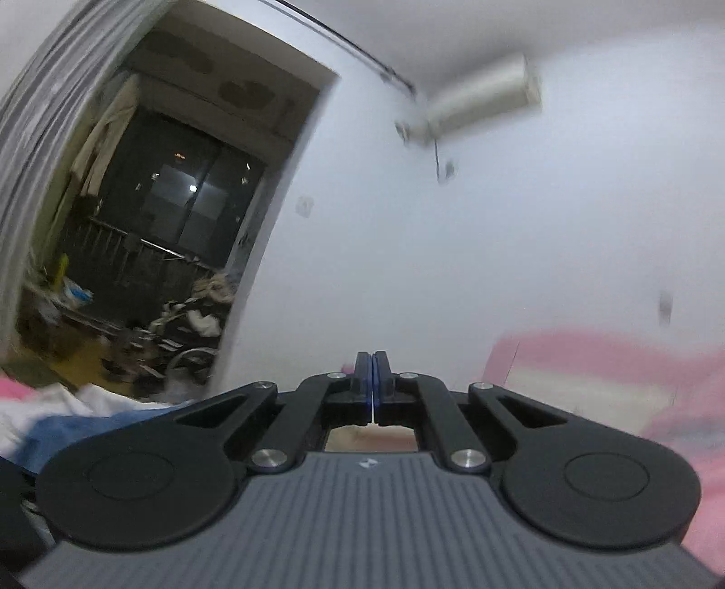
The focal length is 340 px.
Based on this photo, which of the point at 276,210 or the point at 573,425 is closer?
the point at 573,425

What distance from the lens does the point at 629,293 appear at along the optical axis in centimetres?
87.9

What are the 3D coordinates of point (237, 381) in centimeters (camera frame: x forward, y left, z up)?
(149.2, 62.5, -44.0)

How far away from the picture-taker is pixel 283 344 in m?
1.60

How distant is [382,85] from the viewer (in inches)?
76.61

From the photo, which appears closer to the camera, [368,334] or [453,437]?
[453,437]

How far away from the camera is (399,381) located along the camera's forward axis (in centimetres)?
9.8

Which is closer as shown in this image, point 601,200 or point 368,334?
point 601,200

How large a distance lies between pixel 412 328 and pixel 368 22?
1.82 m

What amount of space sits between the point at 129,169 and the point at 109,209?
0.42 meters

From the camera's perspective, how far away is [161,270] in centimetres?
268.3

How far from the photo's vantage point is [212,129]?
277.7cm

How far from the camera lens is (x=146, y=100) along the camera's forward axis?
88.70 inches

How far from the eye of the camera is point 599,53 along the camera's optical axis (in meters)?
1.15

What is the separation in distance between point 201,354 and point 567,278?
1852 millimetres

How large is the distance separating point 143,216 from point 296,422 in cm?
333.7

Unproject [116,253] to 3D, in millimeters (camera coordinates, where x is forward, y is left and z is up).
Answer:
(2432, 2269, 325)

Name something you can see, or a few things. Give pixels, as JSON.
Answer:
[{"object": "jeans", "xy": [82, 428]}]
